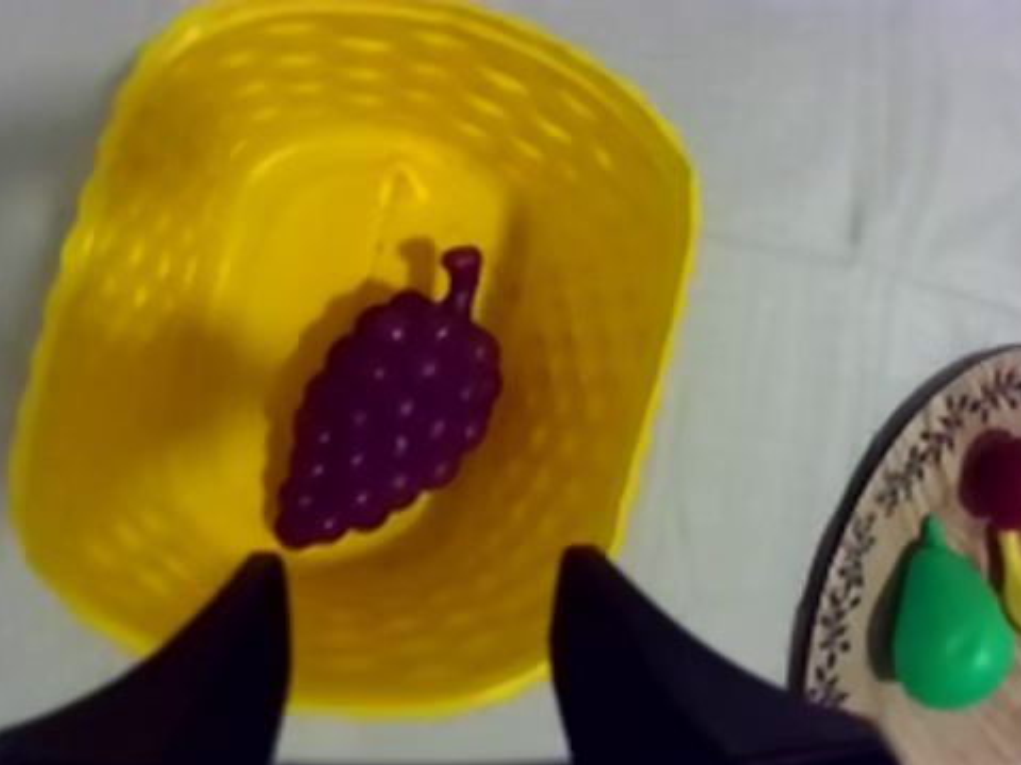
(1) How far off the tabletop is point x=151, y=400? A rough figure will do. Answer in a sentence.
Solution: It's 1 in up.
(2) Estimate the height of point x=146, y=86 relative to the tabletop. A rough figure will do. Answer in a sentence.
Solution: Its height is 4 in.
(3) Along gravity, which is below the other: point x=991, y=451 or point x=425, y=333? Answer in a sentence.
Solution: It's point x=991, y=451.
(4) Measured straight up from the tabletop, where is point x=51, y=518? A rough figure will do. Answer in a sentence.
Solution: Its height is 4 in.
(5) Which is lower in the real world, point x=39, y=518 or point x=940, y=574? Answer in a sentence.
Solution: Point x=940, y=574 is lower.
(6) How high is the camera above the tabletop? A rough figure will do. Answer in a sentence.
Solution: The camera is at 14 in.
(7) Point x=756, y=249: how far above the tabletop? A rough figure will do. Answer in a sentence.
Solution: Its height is 0 in.
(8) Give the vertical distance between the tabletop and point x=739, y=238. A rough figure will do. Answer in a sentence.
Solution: Its height is 0 in.
